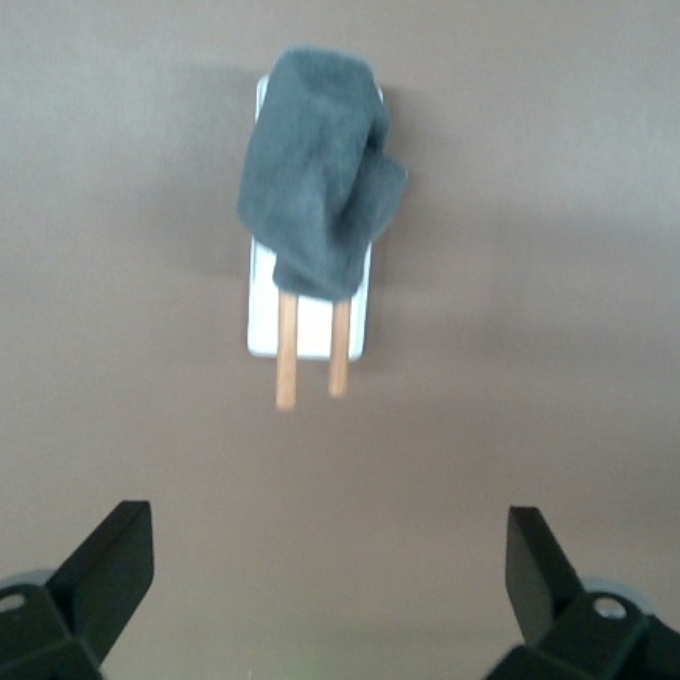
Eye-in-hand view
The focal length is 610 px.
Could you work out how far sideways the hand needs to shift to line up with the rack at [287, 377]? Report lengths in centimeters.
Left: 5.1 cm.
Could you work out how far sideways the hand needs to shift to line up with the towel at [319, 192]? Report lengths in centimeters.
Left: 1.9 cm.
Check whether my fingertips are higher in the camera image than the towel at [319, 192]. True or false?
False.
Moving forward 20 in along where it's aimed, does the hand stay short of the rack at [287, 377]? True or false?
False.
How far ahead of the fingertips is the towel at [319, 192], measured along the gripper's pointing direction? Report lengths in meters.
~0.203 m.
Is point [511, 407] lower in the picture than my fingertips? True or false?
False.
